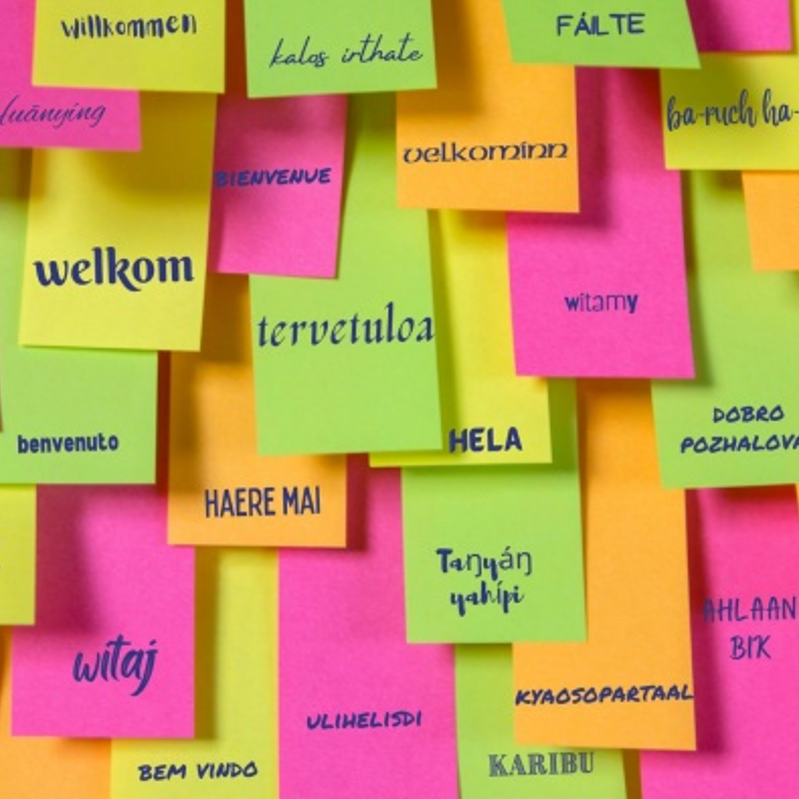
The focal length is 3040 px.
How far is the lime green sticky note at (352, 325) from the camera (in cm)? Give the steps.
Endpoints: (352, 96), (373, 452)
Actual size ~ 14.6 cm
Size in the image = sqrt((373 - 352)**2 + (452 - 96)**2) = 357 px
Distance = focal length * actual size / size in the image = 3040 * 14.6 / 357 = 124.3 cm
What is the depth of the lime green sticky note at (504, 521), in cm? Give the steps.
Endpoints: (553, 379), (551, 642)
Actual size ~ 10.9 cm
Size in the image = sqrt((553 - 551)**2 + (642 - 379)**2) = 263 px
Distance = focal length * actual size / size in the image = 3040 * 10.9 / 263 = 126.0 cm
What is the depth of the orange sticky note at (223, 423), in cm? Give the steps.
Endpoints: (245, 277), (245, 547)
Actual size ~ 11.2 cm
Size in the image = 547 - 277 = 270 px
Distance = focal length * actual size / size in the image = 3040 * 11.2 / 270 = 126.1 cm
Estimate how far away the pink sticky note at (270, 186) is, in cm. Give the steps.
Endpoints: (278, 98), (278, 275)
Actual size ~ 7.3 cm
Size in the image = 275 - 98 = 177 px
Distance = focal length * actual size / size in the image = 3040 * 7.3 / 177 = 125.4 cm
